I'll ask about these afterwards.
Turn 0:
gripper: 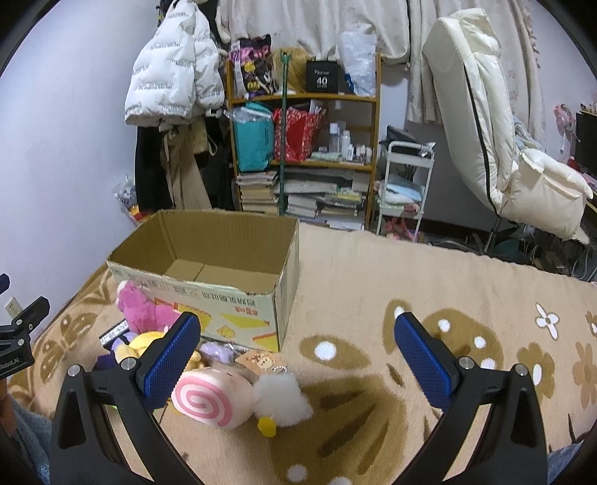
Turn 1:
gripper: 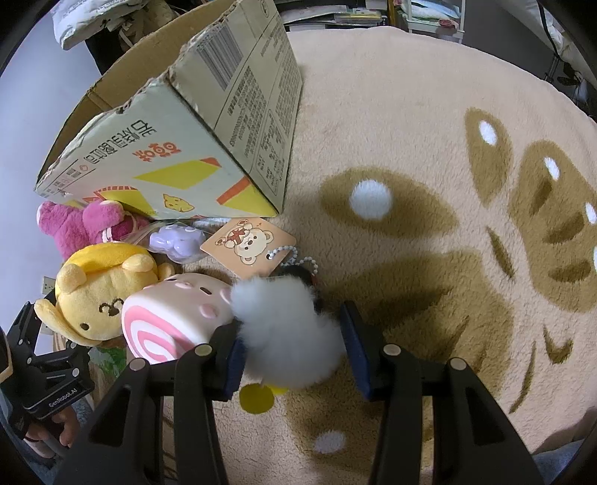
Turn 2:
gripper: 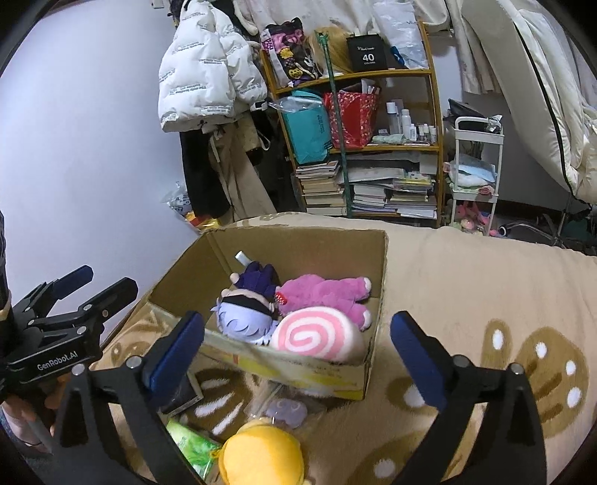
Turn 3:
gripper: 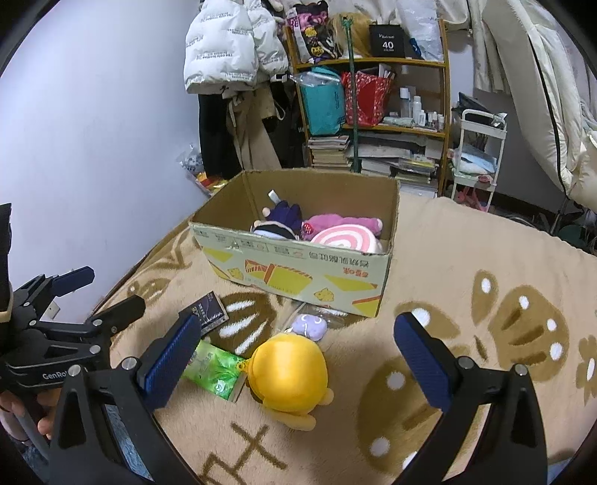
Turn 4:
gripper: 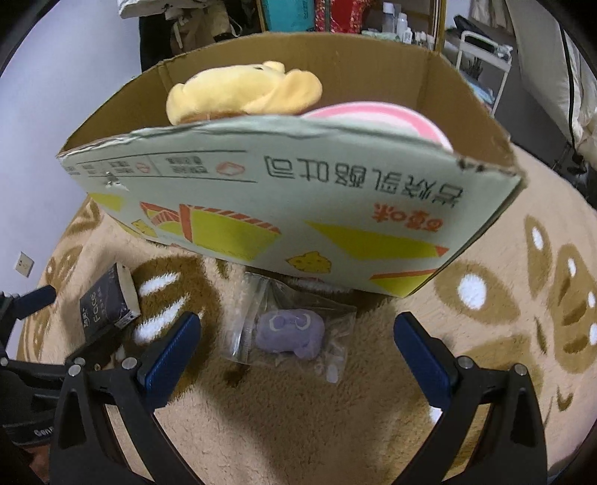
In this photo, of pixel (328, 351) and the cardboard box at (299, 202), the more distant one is pixel (328, 351).
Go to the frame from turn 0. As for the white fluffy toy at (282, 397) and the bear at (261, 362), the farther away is the bear.
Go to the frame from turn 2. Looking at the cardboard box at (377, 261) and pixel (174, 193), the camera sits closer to the cardboard box at (377, 261).
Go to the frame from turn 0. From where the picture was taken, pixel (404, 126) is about 40.5 inches away.
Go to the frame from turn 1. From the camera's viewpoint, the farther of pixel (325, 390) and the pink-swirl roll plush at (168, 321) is pixel (325, 390).
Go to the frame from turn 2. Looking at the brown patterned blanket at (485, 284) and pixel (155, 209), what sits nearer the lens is the brown patterned blanket at (485, 284).
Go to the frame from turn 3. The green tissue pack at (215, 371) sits 8.4 inches from the camera.
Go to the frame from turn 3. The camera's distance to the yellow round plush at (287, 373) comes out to 7.3 inches.
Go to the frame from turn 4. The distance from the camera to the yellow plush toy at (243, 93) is 4.4 inches.
